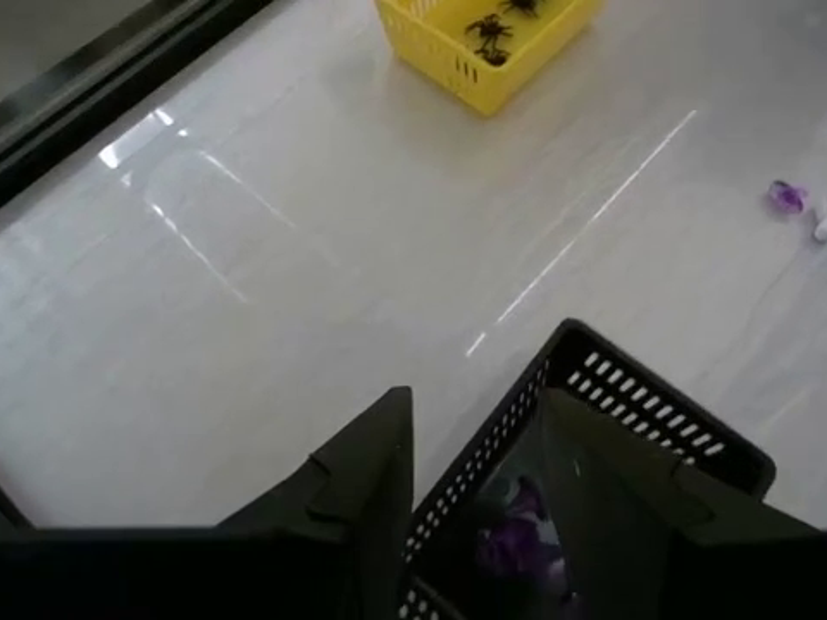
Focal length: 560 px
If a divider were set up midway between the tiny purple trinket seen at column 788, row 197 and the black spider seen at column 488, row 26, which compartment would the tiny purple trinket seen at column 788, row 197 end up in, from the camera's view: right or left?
Right.
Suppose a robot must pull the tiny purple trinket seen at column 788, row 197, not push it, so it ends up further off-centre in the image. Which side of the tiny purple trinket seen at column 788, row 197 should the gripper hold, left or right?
Right.
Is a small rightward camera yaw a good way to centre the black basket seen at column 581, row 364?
Yes.
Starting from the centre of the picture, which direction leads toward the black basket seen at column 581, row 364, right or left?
Right.
